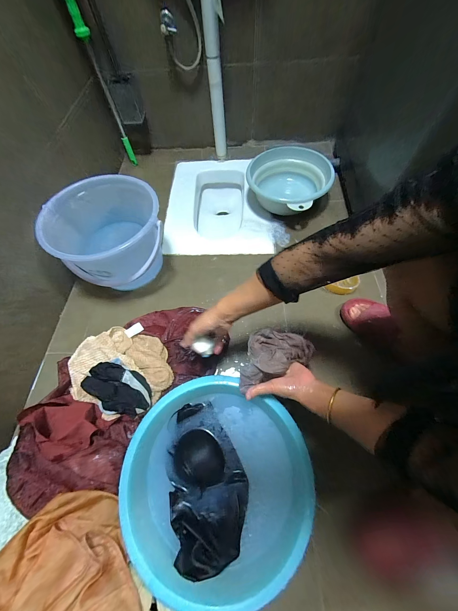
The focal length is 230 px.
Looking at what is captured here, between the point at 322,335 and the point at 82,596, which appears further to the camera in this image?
the point at 322,335

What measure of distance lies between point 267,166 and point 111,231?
2.040ft

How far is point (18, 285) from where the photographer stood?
0.557m

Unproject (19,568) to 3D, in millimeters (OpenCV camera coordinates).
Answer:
(-320, 404, 350)

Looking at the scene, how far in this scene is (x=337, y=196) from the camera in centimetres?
89.3

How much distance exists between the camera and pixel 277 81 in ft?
2.927

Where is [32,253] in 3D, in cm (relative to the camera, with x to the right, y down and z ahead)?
(-51.6, -13.6, 59.8)

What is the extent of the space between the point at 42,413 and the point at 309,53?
4.505 feet

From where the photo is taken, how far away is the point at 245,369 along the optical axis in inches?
17.49

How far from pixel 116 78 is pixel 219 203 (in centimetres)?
55.6

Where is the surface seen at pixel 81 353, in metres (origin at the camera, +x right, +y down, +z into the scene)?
(-0.376, 0.122, 0.582)

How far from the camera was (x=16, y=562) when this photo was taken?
347 mm

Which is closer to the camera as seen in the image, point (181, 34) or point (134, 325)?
point (134, 325)

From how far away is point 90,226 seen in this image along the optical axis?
2.211ft

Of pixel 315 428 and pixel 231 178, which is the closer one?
pixel 315 428

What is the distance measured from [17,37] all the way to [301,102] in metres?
1.029

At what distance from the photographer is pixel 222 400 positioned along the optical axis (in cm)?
51.9

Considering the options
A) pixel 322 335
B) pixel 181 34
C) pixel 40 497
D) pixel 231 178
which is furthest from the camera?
pixel 231 178

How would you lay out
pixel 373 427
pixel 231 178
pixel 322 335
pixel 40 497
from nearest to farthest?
pixel 373 427 < pixel 40 497 < pixel 322 335 < pixel 231 178

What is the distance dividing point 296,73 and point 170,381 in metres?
1.216

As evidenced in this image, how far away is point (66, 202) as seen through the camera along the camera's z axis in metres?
0.630

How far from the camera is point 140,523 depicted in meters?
0.396

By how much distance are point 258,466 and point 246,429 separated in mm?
69
